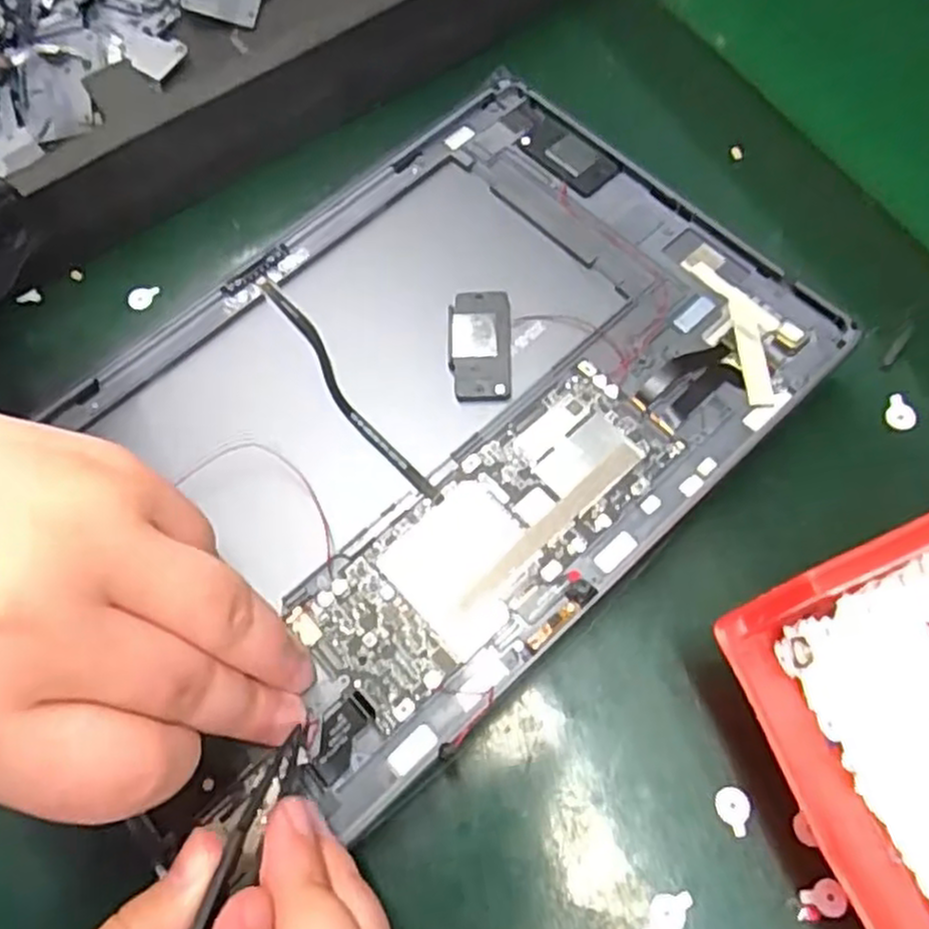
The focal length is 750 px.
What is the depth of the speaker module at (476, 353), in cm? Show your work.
Endpoints: (480, 291), (480, 401)
Physical size ≈ 3.7 cm
Size in pixels = 401 - 291 = 110 px
Distance = focal length × physical size / size in pixels = 750 × 3.7 / 110 = 25.2 cm
